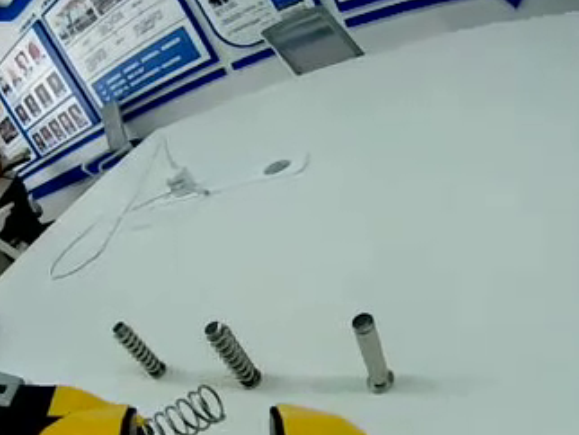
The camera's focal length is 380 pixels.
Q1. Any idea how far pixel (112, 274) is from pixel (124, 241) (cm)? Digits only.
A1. 9

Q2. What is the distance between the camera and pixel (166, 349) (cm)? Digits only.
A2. 30

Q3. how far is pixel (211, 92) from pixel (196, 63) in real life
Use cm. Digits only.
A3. 22

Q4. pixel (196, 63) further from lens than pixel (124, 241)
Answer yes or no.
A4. yes

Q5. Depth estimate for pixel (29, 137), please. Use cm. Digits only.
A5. 313

